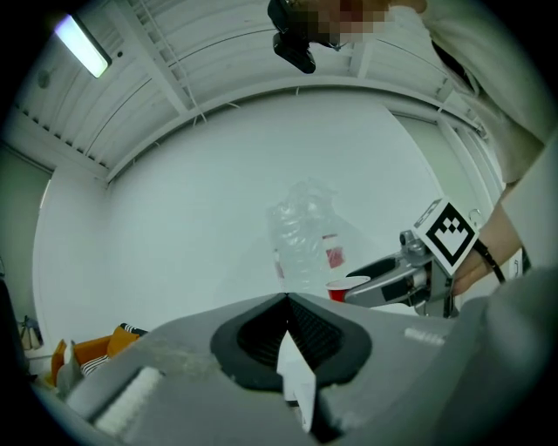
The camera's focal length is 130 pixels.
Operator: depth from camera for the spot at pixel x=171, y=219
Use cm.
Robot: 86.1 cm.
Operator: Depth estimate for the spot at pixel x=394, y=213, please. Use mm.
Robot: 653 mm.
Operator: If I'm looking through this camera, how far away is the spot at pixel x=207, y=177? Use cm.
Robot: 89.1 cm.
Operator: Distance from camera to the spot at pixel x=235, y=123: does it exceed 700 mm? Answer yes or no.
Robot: Yes.
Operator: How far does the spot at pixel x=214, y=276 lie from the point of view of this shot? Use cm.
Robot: 72.8 cm.
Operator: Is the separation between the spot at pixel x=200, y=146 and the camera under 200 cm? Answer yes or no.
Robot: Yes.
